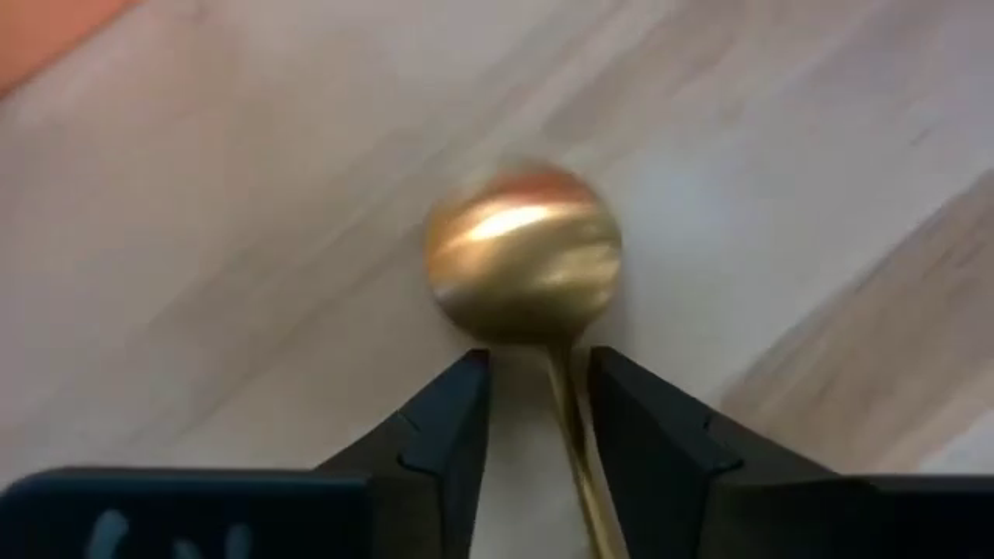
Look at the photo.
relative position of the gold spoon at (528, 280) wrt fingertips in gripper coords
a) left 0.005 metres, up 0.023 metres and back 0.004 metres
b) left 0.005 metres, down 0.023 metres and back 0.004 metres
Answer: a) left 0.005 metres, up 0.023 metres and back 0.004 metres
